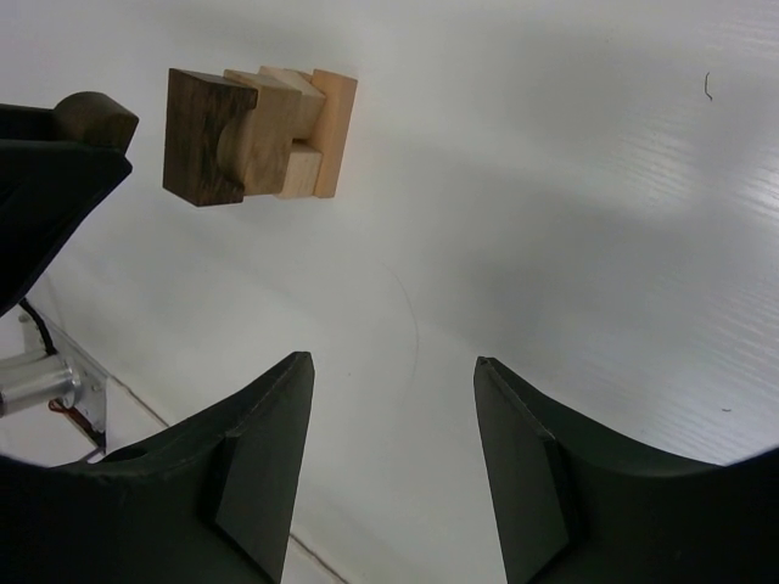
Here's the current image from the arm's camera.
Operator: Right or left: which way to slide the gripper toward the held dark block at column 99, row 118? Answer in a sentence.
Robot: The held dark block at column 99, row 118 is positioned to the gripper's left.
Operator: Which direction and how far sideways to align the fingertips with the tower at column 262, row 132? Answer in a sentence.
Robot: The lateral shift required before the jaws line up with the tower at column 262, row 132 is 67 mm to the left.
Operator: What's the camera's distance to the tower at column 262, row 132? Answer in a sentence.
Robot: In camera coordinates, the tower at column 262, row 132 has a depth of 251 mm.
